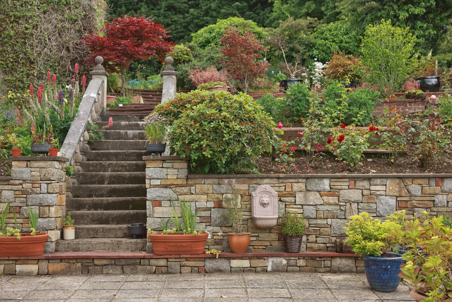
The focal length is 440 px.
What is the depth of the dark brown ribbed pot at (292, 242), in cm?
583.2
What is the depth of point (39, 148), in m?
5.902
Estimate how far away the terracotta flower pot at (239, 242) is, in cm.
575.8
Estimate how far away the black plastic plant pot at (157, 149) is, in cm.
634.0
